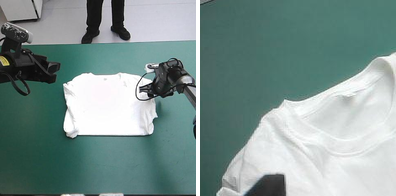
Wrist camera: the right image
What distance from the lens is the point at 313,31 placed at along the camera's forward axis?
0.618 meters

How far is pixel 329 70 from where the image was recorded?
0.578 metres

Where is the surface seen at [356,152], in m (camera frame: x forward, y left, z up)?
(0.497, -0.069, -0.066)

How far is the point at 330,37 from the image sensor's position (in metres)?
0.610

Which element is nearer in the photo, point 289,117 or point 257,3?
point 289,117

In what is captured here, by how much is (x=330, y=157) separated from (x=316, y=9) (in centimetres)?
25.5

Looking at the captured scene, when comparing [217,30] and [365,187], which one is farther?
[217,30]

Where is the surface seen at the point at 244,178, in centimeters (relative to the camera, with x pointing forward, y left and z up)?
(45.4, 5.5, -8.5)

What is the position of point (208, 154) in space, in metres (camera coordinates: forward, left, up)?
(0.524, 0.105, -0.068)

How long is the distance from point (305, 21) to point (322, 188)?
10.71 inches

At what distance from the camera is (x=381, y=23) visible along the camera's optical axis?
618 mm

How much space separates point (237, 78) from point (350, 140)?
0.599 ft

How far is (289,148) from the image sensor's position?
480 millimetres

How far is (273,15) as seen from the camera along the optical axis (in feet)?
2.102

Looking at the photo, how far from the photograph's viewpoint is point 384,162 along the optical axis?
49.1 cm

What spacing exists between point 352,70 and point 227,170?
214 mm

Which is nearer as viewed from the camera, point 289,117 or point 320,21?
point 289,117

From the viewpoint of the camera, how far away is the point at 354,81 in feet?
1.764

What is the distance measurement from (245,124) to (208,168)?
6.8 centimetres

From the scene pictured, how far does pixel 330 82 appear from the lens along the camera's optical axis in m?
0.567

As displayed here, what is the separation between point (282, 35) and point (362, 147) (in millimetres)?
216
